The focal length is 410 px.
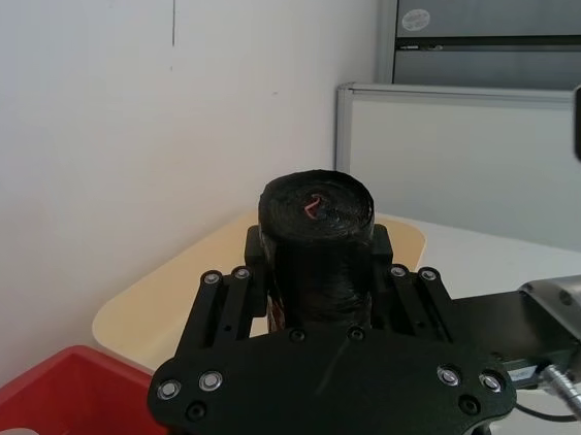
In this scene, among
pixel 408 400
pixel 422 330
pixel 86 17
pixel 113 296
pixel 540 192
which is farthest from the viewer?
pixel 540 192

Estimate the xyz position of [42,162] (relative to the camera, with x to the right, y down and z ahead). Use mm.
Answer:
(-205, -46, 340)

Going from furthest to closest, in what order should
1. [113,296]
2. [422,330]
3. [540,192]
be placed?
[540,192], [113,296], [422,330]

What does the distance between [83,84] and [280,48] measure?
307mm

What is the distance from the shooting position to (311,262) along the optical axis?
145 mm

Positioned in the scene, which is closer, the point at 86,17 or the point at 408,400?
the point at 408,400

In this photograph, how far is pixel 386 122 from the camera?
768 millimetres

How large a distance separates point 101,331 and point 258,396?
340 mm

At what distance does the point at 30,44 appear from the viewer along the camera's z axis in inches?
11.97

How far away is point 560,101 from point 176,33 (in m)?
0.59

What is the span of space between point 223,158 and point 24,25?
269 mm

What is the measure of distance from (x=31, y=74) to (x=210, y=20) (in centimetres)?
20.6

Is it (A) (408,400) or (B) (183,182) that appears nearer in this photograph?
(A) (408,400)

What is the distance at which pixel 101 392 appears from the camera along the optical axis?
1.122ft

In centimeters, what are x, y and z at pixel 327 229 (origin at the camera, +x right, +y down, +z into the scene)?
(1.3, 0.4, 14.4)

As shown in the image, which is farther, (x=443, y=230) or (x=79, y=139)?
(x=443, y=230)

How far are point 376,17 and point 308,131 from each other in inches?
14.00

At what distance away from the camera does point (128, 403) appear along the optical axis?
326 millimetres

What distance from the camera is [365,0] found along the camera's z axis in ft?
2.58

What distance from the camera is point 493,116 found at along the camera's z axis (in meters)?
0.69

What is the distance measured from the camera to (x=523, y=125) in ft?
2.21

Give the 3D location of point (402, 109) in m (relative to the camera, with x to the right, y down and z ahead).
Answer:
(0.211, -0.202, 0.748)

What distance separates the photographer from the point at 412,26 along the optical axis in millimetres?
852
